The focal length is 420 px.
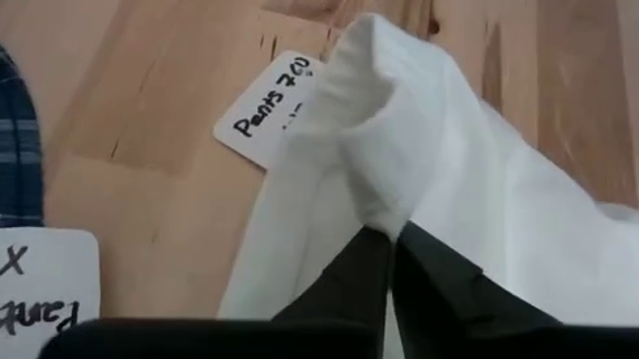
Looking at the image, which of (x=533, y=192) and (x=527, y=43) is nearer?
(x=533, y=192)

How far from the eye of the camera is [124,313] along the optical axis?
0.450 feet

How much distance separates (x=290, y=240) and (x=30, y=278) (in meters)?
0.075

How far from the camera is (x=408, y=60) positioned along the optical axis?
142 millimetres

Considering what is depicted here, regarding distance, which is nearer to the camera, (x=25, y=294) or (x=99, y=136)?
(x=25, y=294)

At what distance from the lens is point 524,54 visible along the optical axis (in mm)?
193

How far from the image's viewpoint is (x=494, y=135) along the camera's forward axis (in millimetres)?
162

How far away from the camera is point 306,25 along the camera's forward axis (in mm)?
184

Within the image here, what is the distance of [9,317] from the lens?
0.114 metres

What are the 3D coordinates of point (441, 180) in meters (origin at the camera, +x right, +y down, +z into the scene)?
(0.038, 0.000, 0.132)

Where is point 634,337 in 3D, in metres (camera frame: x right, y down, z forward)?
(0.025, 0.013, 0.033)

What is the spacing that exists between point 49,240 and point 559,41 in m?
0.225

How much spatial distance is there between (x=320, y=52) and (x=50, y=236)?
0.119 m

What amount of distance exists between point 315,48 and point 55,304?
0.130 meters

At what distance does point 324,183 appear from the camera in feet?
0.494

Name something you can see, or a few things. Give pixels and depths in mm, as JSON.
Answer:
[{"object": "small white tag", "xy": [264, 112], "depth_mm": 167}]

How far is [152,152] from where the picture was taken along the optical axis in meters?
0.156

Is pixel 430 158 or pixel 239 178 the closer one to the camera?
pixel 430 158
